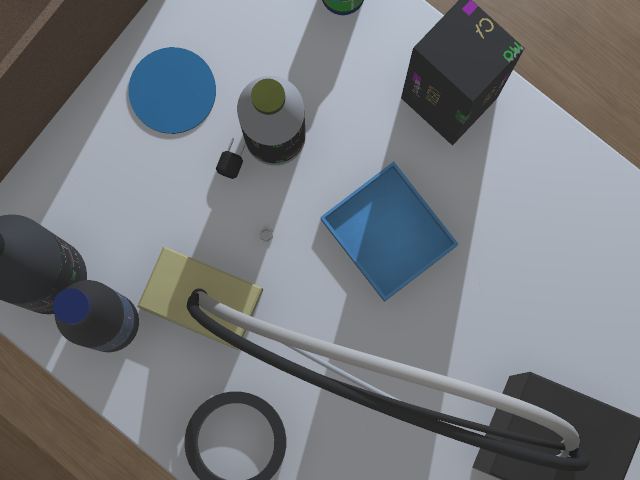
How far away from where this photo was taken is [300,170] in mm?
1535

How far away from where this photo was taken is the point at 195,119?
5.044 ft

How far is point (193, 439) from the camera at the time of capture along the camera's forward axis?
1482 millimetres

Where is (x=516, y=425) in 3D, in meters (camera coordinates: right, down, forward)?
(0.174, 0.164, 1.349)

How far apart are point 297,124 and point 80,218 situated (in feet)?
0.884

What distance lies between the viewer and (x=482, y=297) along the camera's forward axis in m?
1.520

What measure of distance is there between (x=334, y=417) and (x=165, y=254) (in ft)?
0.758

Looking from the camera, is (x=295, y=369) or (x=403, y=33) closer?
(x=295, y=369)

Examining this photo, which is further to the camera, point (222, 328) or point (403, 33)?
point (403, 33)

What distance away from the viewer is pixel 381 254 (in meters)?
1.523

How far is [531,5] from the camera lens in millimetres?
2187

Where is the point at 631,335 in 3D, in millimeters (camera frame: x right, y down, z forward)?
(309, 95, 1516)

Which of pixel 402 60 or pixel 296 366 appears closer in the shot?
pixel 296 366

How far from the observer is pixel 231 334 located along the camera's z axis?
133.6 cm

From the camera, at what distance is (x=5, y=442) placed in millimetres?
2119

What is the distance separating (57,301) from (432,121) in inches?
17.21

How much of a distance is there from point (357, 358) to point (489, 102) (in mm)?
359
